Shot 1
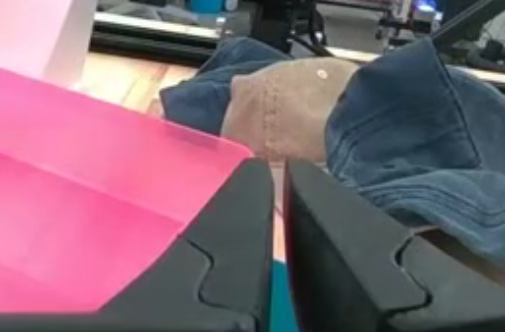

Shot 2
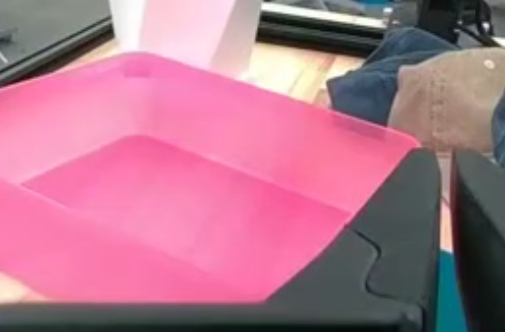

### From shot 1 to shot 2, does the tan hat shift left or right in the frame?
right

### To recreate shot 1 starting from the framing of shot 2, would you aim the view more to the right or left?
right

